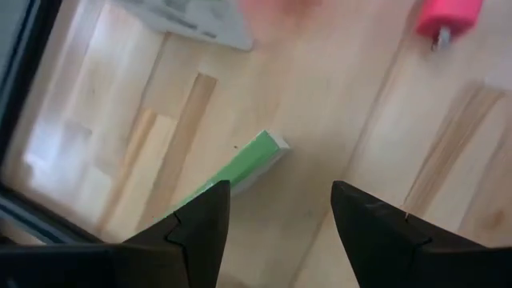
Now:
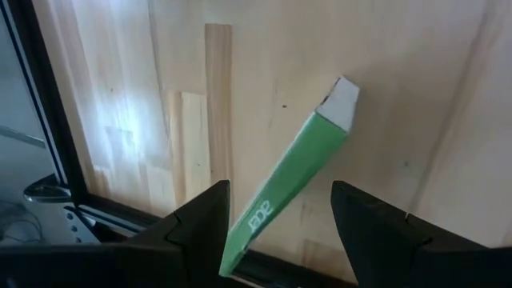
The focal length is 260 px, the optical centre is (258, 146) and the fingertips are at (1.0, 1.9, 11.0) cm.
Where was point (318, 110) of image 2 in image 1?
[266, 129]
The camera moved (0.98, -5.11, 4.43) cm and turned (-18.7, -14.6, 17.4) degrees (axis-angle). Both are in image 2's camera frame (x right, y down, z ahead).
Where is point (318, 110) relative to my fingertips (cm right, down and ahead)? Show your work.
Same point in image 1: (266, 129)
Lens distortion: small
Without the rotation = (266, 129) rotated by (18.7, 14.6, -17.4) degrees = (317, 24)
Shift in y = 24 − 110 = -86 px
Pixels from centre = 24 − 146 = -122 px
Depth = (focal length × move down − pixels from centre × move ahead) / shift = (260 × (-5.11) − (-122) × 4.43) / (-86) = (-1328.6 − (-540.46)) / (-86) = -788.14 / (-86) = 9.2 cm
Right of the camera = (x − centre x) × depth / focal length = (318 − 258) × 9.2 / 260 = 2.1 cm
Down from the camera = (y − centre y) × depth / focal length = (110 − 146) × 9.2 / 260 = -1.3 cm
Offset = (right, down, depth) − fingertips = (2.1, -1.3, 9.2) − (1.0, 1.9, 11.0) = (1.1, -3.2, -1.8) cm
Would the fingertips close on that exact spot? no
